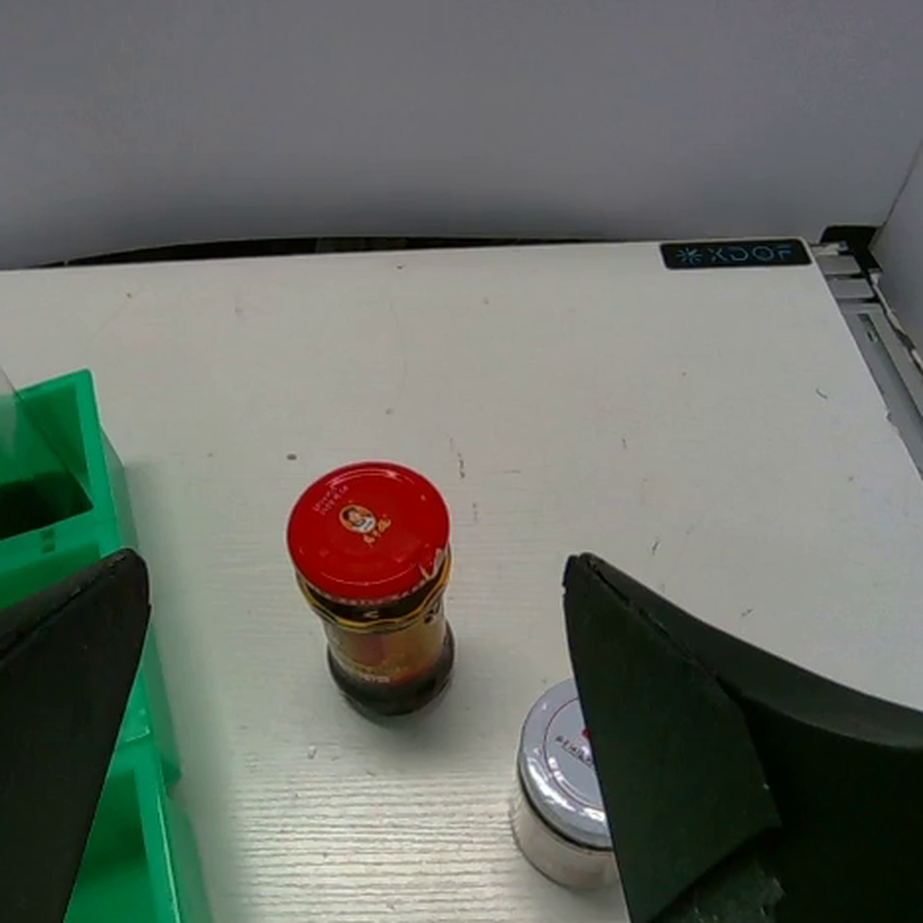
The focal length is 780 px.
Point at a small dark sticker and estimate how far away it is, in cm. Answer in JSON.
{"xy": [705, 255], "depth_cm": 60.6}
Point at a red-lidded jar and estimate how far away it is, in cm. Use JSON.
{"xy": [367, 533], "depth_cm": 30.9}
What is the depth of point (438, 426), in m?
0.519
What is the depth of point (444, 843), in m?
0.362
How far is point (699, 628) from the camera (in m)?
0.104
